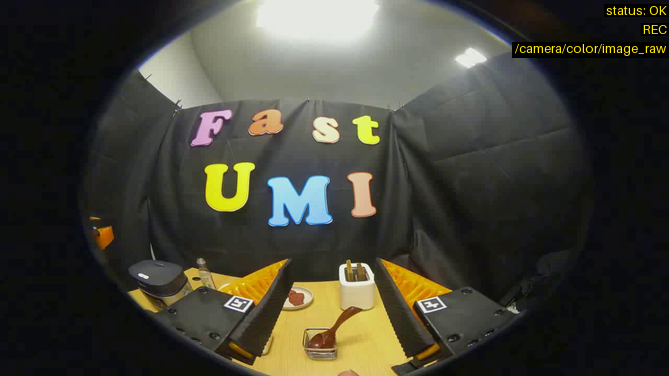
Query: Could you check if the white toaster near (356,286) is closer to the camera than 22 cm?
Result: No.
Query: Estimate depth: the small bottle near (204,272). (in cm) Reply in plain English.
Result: About 47.2 cm.
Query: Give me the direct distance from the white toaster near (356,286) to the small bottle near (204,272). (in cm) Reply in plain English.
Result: approx 63.7 cm
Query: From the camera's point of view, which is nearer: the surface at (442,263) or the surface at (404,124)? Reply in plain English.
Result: It looks like the surface at (442,263) is nearer.
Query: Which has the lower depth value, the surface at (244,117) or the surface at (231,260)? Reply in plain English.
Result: Should be the surface at (231,260).
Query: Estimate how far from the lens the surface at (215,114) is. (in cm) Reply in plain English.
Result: The depth is 93.0 cm.
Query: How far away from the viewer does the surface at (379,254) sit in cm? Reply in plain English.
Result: It's roughly 103.0 cm from the lens.
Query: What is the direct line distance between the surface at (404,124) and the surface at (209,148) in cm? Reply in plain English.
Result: Approximately 144.9 cm.
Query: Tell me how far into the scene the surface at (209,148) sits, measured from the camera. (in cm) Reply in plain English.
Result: Around 87.2 cm.
